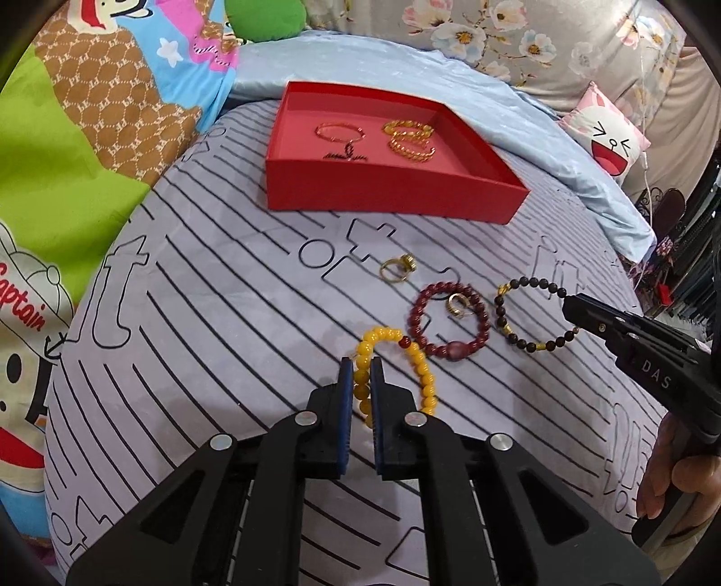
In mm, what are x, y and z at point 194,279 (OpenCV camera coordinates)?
(-111, -9, 162)

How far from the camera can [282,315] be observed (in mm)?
163

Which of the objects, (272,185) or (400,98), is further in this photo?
(400,98)

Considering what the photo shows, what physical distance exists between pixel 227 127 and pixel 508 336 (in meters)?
0.381

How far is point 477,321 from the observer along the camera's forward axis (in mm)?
190

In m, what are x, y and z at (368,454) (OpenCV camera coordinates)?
(0.004, 0.085, 0.130)

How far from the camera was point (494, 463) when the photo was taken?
0.054 m

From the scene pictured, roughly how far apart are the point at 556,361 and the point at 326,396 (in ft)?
0.648

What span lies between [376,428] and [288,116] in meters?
0.376

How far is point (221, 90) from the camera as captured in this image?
0.967 feet

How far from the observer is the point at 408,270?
0.197 meters

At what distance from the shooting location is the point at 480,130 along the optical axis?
37.5 centimetres

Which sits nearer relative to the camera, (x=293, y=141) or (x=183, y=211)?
(x=183, y=211)

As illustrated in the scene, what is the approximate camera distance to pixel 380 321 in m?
0.174

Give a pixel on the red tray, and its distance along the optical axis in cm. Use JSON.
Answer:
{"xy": [392, 205], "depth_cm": 22.3}

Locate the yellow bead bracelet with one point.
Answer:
(418, 376)

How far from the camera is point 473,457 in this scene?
64 mm

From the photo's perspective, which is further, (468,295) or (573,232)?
(573,232)

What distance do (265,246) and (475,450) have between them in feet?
0.581
